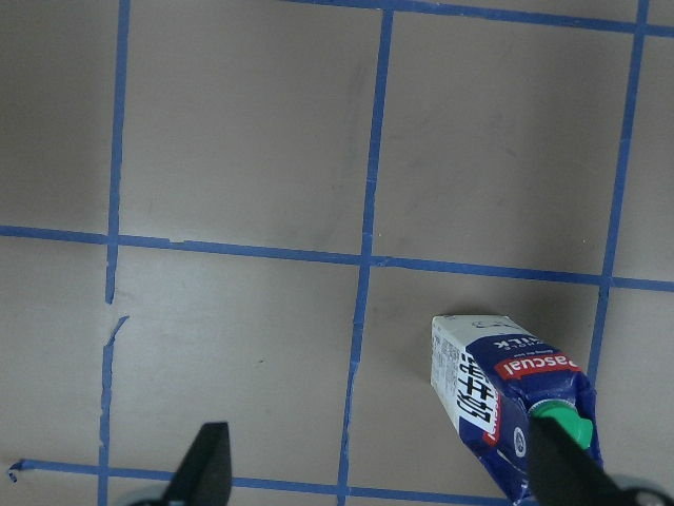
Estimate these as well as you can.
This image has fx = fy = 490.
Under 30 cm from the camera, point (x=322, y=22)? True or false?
false
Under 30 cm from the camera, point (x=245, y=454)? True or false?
false
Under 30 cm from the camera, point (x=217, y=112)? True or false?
false
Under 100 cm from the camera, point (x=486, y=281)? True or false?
true
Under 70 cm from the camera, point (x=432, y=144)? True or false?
true
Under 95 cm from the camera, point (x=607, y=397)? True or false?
true
